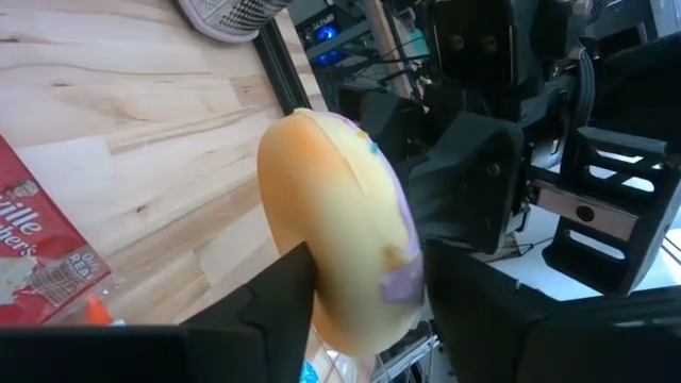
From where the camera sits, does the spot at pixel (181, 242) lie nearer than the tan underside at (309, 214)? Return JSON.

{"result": false}

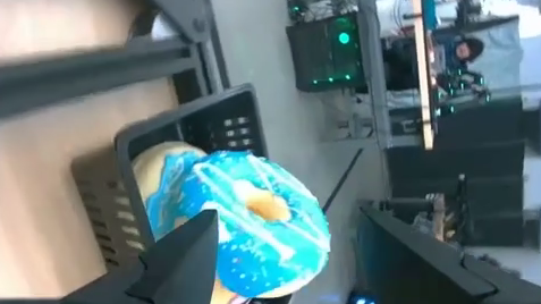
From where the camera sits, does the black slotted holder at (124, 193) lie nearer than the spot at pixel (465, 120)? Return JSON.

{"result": true}

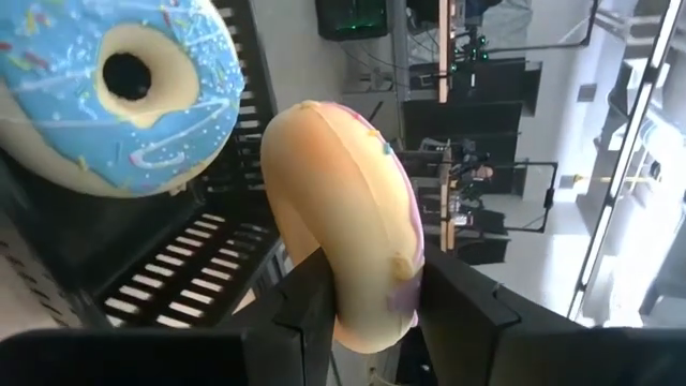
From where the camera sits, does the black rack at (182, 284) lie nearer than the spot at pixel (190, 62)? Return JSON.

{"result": false}

